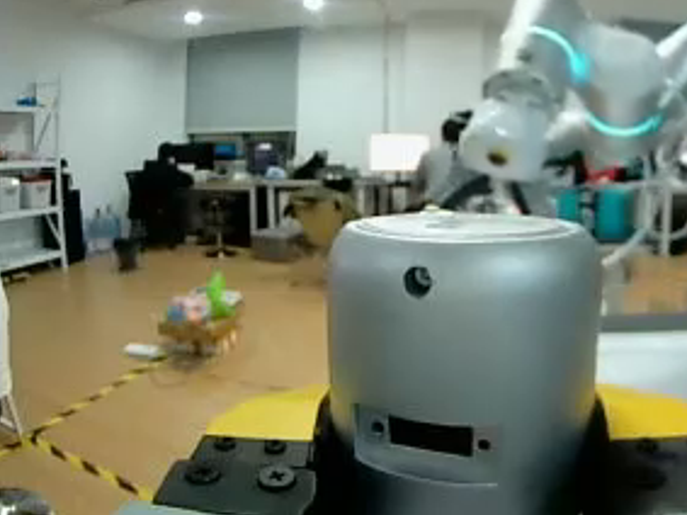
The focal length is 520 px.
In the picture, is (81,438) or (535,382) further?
(81,438)

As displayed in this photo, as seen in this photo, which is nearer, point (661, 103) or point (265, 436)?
point (265, 436)

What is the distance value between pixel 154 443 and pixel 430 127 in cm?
400.2

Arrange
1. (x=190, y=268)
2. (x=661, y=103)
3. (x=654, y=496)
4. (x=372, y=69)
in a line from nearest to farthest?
(x=654, y=496) → (x=661, y=103) → (x=190, y=268) → (x=372, y=69)

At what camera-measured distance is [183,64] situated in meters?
5.897

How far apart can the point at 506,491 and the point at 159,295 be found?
3.961 metres

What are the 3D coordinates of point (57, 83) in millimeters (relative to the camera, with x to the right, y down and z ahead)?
(-2892, -1479, 4267)

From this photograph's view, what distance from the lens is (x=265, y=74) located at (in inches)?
214.12

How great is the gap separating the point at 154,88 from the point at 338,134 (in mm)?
2333

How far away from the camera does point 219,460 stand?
0.265 feet

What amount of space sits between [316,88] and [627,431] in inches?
217.14

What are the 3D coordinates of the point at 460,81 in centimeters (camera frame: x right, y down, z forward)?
(111.0, -171.6, 471.7)

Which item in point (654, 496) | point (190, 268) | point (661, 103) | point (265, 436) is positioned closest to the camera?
point (654, 496)

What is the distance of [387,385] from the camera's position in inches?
3.16

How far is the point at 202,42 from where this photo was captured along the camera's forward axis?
18.494 feet

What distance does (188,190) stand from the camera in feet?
17.737

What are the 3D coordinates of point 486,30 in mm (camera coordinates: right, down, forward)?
(1351, -2219, 4538)

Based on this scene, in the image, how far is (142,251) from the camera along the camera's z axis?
528.3 cm

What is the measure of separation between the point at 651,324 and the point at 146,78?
5902mm

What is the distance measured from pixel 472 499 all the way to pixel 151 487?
179.6 cm

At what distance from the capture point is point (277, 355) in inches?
106.73

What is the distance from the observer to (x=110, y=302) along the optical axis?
3540mm

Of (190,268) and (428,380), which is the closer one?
(428,380)
